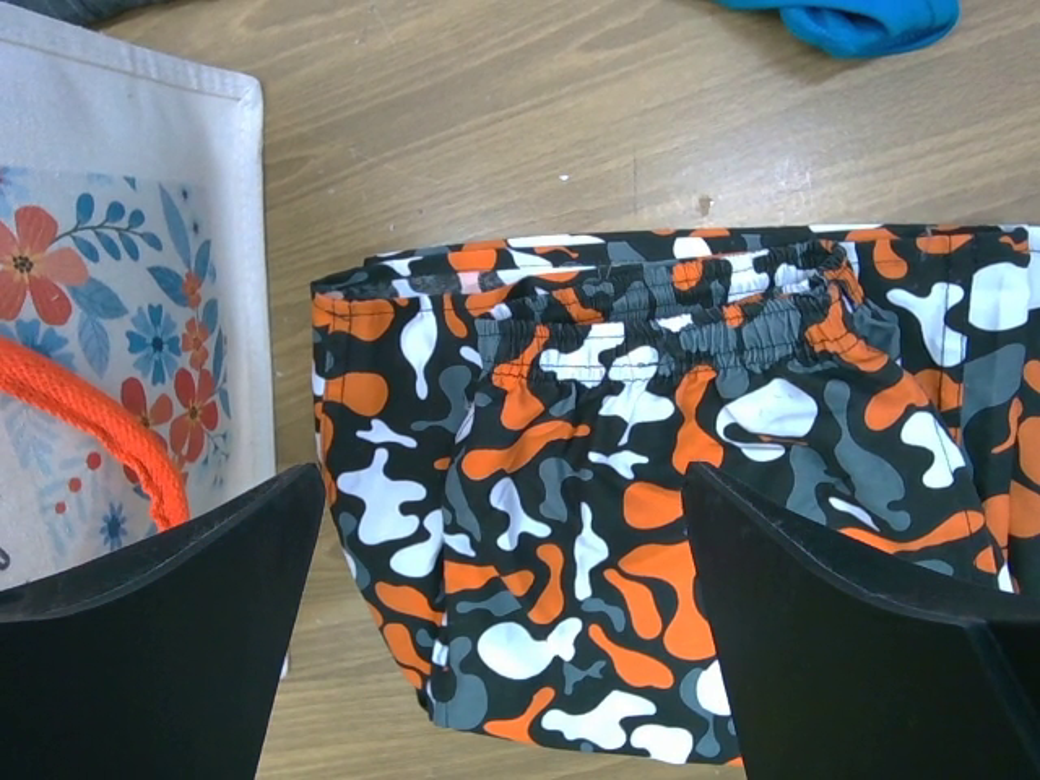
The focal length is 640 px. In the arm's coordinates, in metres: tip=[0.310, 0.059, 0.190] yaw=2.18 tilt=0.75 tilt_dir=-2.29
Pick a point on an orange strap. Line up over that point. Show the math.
Orange strap: pixel (44, 385)
Spot straight below the gripper: (579, 392)
Offset right in the image ≈ -0.159 m
Offset up in the image ≈ 0.015 m
Image right, in the arm's axes = (cos(yaw), sin(yaw)) = (cos(2.18), sin(2.18)) = (-0.572, 0.820)
Image up, in the arm's axes = (-sin(yaw), cos(yaw)) = (-0.820, -0.572)
Move = offset right * image right + offset up * image up = -0.159 * (-0.572, 0.820) + 0.015 * (-0.820, -0.572) = (0.079, -0.139) m
Goal = tip + move = (0.310, 0.059) + (0.079, -0.139) = (0.389, -0.080) m
Length of the move = sqrt(0.079^2 + (-0.139)^2) = 0.160 m
Already lined up (within 0.02 m)? 0.160 >= 0.02, so no
